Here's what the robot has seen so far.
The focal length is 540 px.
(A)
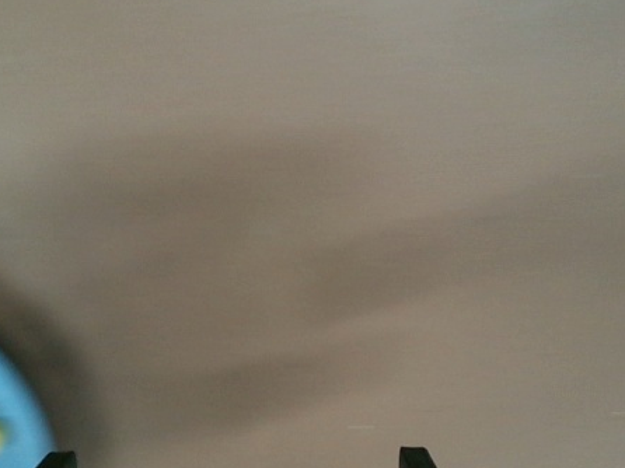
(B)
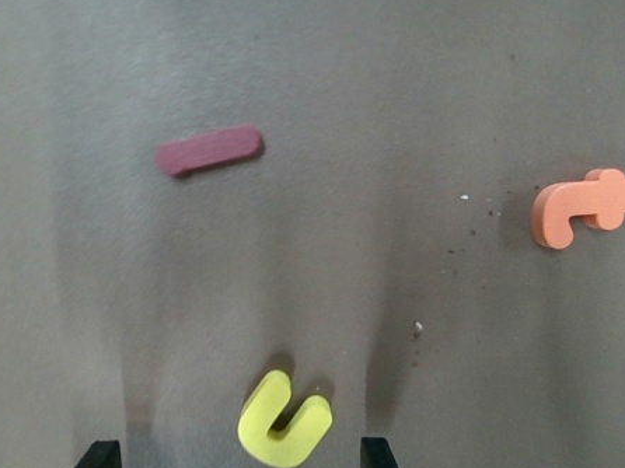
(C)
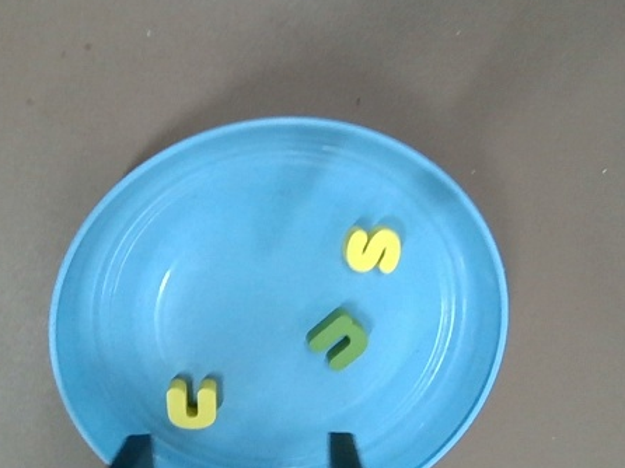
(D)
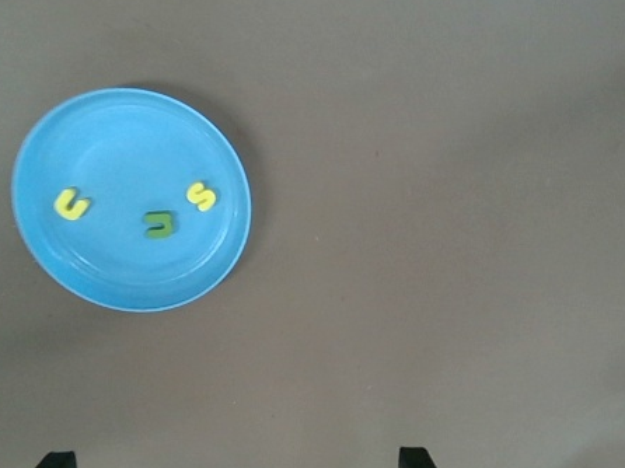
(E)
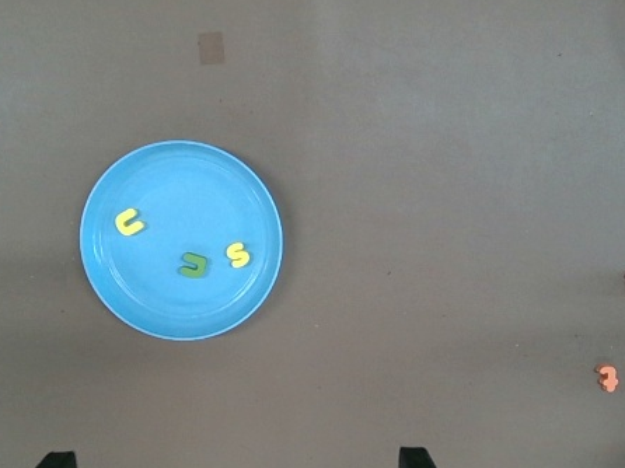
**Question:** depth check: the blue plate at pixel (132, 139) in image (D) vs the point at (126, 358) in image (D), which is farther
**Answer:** point at (126, 358) in image (D)

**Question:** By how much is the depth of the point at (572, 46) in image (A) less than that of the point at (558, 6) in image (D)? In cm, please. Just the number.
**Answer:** 24.1

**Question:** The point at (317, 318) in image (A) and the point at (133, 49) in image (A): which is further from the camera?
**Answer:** point at (317, 318) in image (A)

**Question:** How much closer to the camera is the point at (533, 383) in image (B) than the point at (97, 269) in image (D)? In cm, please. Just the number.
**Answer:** 31.7

